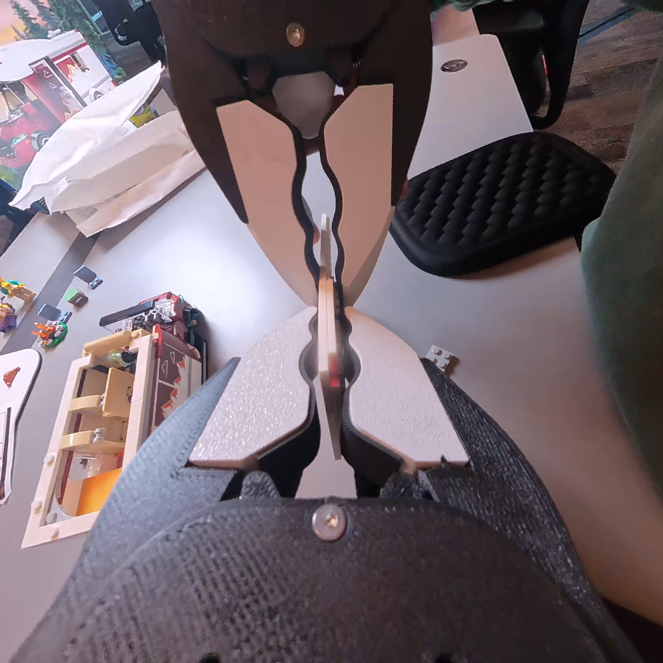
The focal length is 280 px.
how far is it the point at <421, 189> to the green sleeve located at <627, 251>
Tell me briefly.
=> About 16.9 cm, straight-line.
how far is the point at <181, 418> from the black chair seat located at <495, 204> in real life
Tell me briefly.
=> ~28.1 cm
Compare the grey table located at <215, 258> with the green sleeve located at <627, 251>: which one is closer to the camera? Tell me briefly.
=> The green sleeve is closer to the camera.
